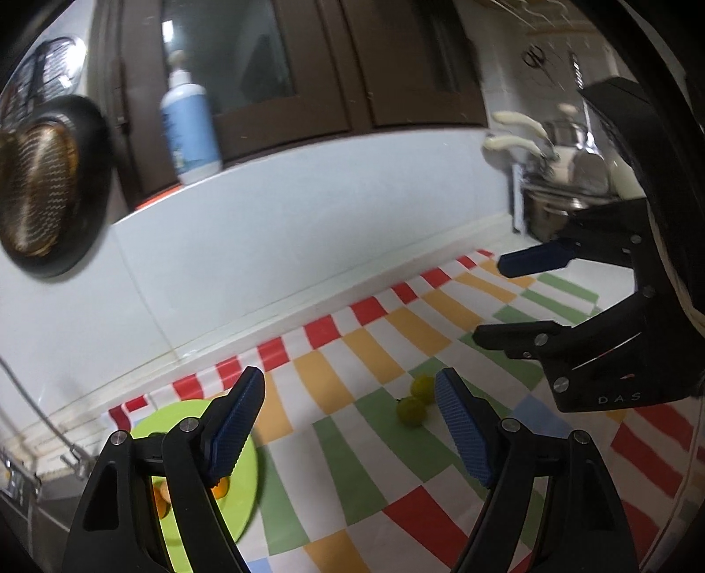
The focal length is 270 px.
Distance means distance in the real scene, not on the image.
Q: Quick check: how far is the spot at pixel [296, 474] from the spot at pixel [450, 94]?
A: 69.3 cm
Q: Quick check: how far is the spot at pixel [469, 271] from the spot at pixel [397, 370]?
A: 24.7 cm
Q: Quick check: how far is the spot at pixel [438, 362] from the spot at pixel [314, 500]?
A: 19.4 cm
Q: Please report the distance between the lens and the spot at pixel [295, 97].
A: 32.2 cm
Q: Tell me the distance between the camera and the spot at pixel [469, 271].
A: 43.6 cm
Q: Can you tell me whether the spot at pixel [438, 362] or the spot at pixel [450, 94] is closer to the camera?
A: The spot at pixel [438, 362]
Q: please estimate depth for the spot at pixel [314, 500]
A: 17.9 cm
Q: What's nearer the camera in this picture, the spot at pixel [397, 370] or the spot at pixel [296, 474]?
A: The spot at pixel [296, 474]
